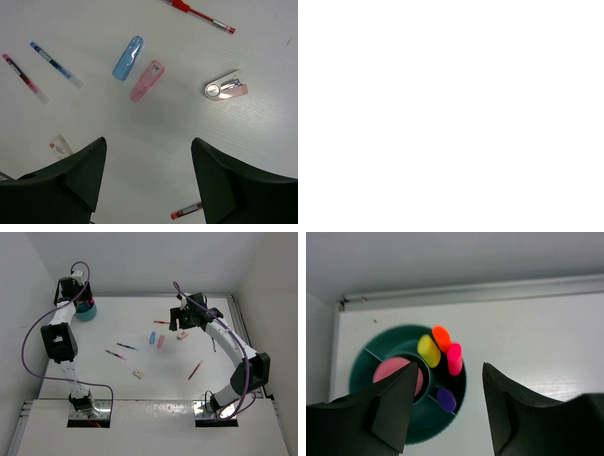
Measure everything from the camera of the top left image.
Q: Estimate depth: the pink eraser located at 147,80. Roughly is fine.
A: That's 33cm.
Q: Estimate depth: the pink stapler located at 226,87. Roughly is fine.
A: That's 29cm.
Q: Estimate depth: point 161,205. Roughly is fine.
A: That's 37cm.
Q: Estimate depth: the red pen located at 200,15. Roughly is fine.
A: That's 30cm.
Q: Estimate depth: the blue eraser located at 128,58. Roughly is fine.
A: That's 33cm.
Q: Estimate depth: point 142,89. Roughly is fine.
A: That's 34cm.
